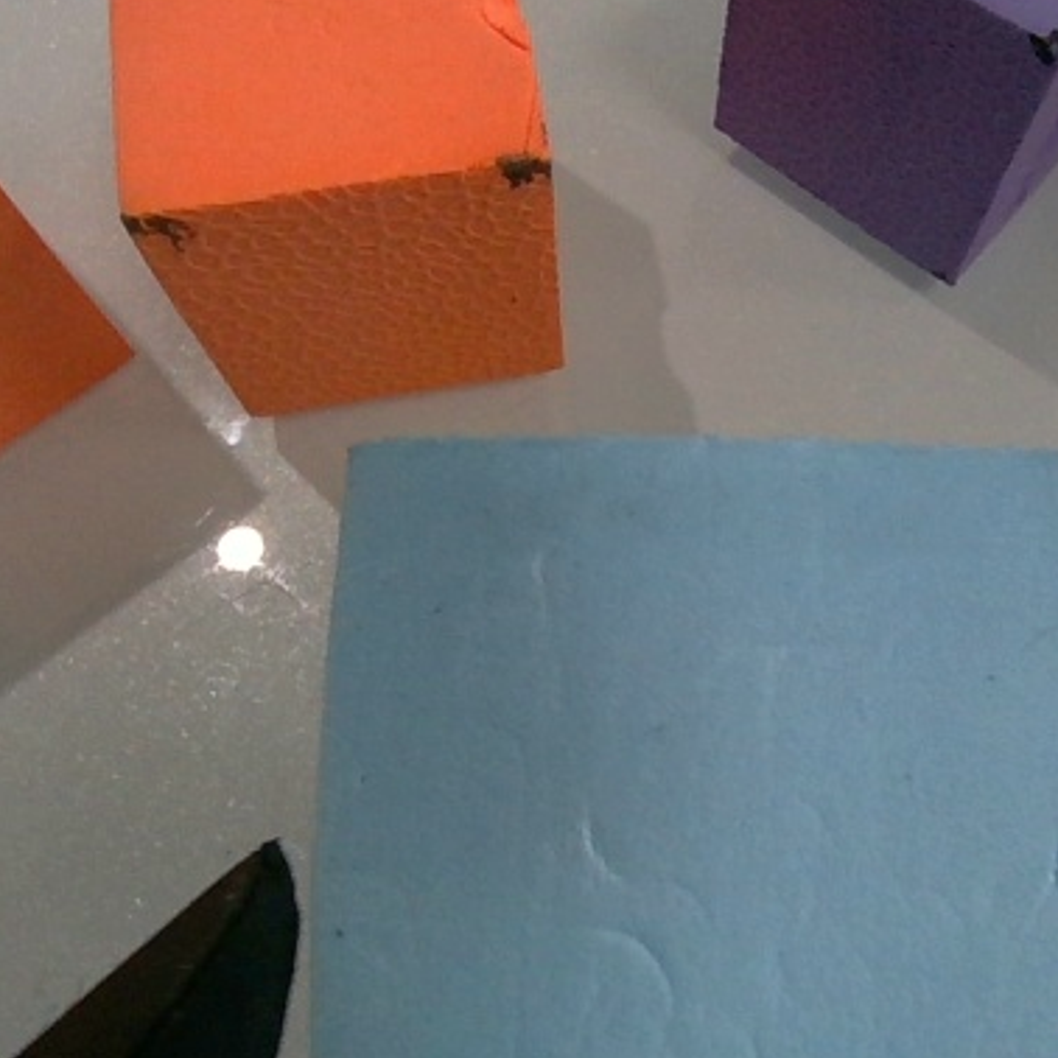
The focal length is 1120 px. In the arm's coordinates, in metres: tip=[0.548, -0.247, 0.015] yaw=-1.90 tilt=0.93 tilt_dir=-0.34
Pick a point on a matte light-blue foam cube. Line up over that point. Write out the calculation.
Matte light-blue foam cube: pixel (790, 860)
Where the gripper would land: (718, 834)
Gap right in the picture ≈ 0.001 m
Gap up in the picture ≈ -0.008 m
Picture right, in the arm's axes = (cos(yaw), sin(yaw)) = (cos(-1.90), sin(-1.90)) = (-0.323, -0.946)
Picture up, in the arm's axes = (-sin(yaw), cos(yaw)) = (0.946, -0.323)
Move = gap right × picture right + gap up × picture up = 0.001 × (-0.323, -0.946) + (-0.008) × (0.946, -0.323) = (-0.008, 0.002) m
Goal = tip + move = (0.548, -0.247) + (-0.008, 0.002) = (0.540, -0.245) m
Length of the move = √((-0.008)² + 0.002²) = 0.008 m
Lined up before the move (within 0.02 m)? 0.008 < 0.02, so yes
